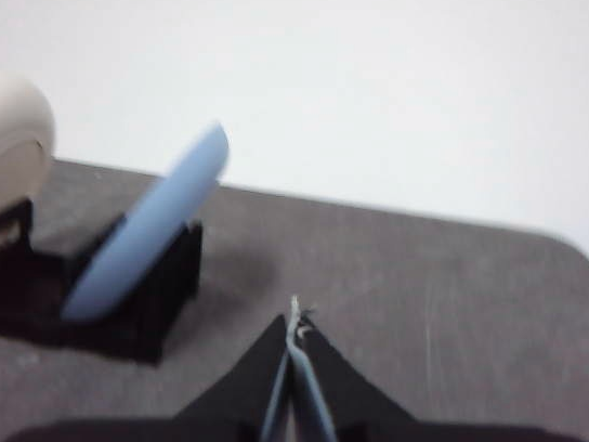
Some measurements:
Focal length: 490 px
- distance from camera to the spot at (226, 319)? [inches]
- Roughly 17.7 in from the viewpoint.
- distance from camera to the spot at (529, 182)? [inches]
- Roughly 30.0 in from the viewpoint.
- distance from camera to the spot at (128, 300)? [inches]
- Roughly 14.7 in from the viewpoint.
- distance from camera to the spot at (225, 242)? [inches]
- Roughly 23.6 in from the viewpoint.
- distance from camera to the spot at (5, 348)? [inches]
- Roughly 14.6 in from the viewpoint.
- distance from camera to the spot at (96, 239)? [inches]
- Roughly 16.9 in from the viewpoint.
